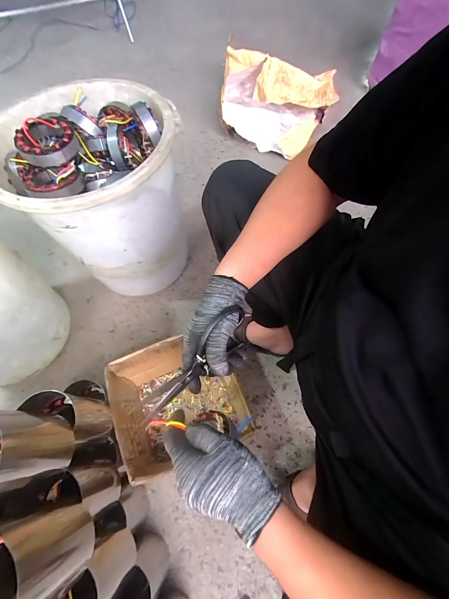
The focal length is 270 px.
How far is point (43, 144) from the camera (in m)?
0.541
